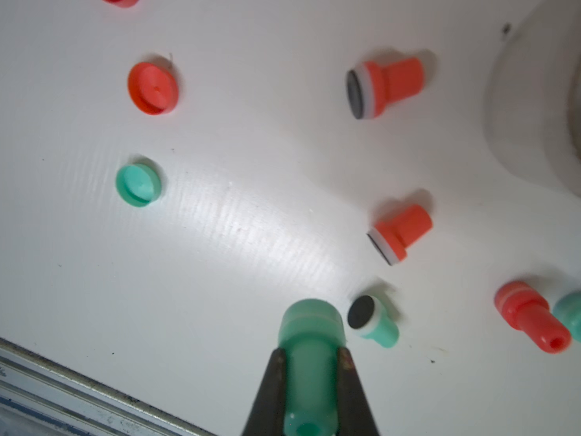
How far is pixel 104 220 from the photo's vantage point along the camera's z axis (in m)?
0.195

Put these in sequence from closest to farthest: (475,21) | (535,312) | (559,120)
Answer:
(559,120) → (475,21) → (535,312)

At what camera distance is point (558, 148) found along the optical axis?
0.103 m

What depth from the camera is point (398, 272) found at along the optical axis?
0.177m

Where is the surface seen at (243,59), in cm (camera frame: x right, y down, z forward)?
(-2.6, -8.3, 15.0)

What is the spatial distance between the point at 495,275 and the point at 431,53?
138 millimetres

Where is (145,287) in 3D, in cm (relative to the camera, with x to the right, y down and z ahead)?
(-10.8, 4.9, 21.0)

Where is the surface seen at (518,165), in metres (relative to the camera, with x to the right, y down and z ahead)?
(0.135, -0.029, 0.146)

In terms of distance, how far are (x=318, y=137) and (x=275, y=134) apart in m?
0.026

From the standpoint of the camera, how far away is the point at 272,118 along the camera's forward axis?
0.158 meters

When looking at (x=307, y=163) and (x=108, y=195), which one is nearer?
(x=307, y=163)

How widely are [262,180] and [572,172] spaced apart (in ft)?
0.507

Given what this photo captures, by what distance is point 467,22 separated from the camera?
0.128 meters

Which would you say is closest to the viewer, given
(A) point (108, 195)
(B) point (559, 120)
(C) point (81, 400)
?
(B) point (559, 120)

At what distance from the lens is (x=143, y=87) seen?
161 millimetres

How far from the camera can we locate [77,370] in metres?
0.248

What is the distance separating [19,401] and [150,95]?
0.304m

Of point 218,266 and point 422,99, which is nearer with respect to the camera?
point 422,99

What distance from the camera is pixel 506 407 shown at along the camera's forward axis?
0.203 m

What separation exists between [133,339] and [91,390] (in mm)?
75

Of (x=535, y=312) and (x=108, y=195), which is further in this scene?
(x=108, y=195)

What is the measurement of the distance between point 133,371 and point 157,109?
20.6 centimetres

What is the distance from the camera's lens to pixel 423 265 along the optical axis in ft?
0.569
